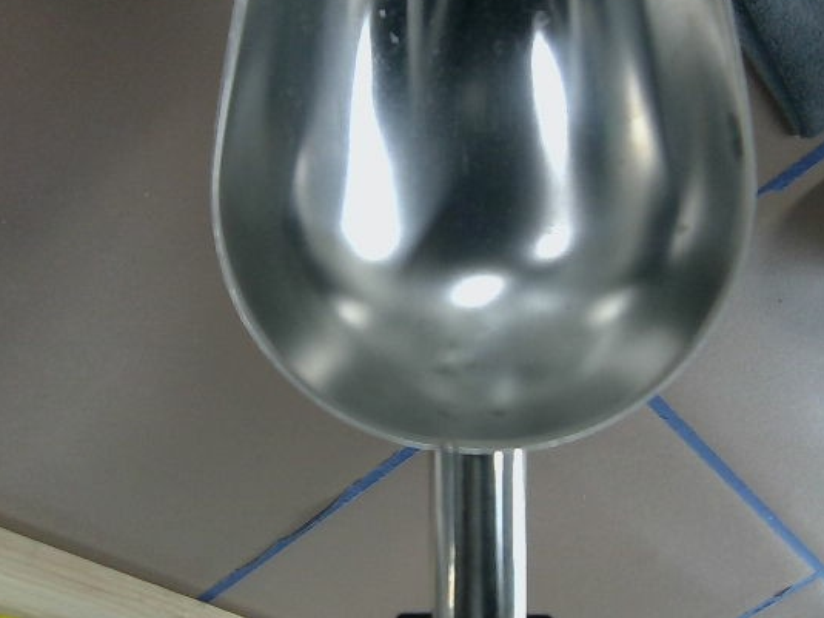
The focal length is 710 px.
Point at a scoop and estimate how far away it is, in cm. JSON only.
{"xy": [482, 156], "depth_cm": 12.4}
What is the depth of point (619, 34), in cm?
12.6
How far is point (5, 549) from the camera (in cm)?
43.7
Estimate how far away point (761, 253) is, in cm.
42.0
